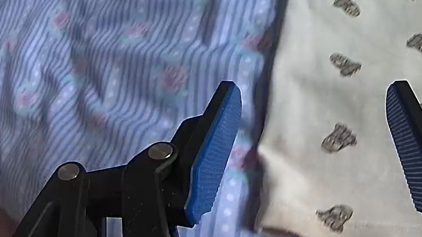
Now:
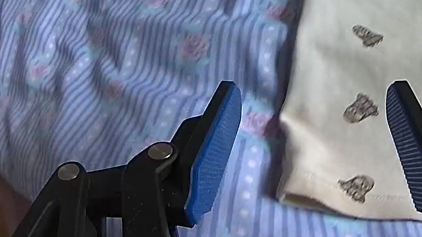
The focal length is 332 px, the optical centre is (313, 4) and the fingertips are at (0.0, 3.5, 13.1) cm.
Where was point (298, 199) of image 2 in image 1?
[275, 231]
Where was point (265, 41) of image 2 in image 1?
[242, 72]
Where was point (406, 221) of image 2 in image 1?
out of view
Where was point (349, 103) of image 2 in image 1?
[327, 133]
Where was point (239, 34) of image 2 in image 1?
[217, 65]
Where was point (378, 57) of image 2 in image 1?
[356, 86]
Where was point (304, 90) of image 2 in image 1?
[282, 121]
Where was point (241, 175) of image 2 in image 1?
[220, 208]
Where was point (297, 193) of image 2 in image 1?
[273, 227]
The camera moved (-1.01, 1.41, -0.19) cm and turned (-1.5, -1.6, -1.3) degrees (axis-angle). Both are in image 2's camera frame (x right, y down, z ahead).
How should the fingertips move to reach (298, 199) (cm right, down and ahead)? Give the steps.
Match in image 1: (275, 231)
Lens distortion: too large to triangulate
Depth by eye: about 14.9 cm
Right of the camera: about -0.7 cm
Down from the camera: about 10.0 cm
From the fingertips = (right, down, depth) - fingertips = (-0.7, 10.0, 14.9) - (0.0, 3.5, 13.1) = (-0.7, 6.5, 1.8) cm
Would closing now pinch that exact spot? no
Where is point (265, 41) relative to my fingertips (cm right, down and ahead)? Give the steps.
Match in image 1: (242, 72)
Lens distortion: too large to triangulate
Depth by eye: about 21.4 cm
Right of the camera = (x - centre x) * depth / focal length = (265 - 313) * 21.4 / 332 = -3.1 cm
Down from the camera = (y - centre y) * depth / focal length = (41 - 4) * 21.4 / 332 = 2.4 cm
From the fingertips = (right, down, depth) - fingertips = (-3.1, 2.4, 21.4) - (0.0, 3.5, 13.1) = (-3.1, -1.1, 8.3) cm
Would closing now pinch that exact spot? no
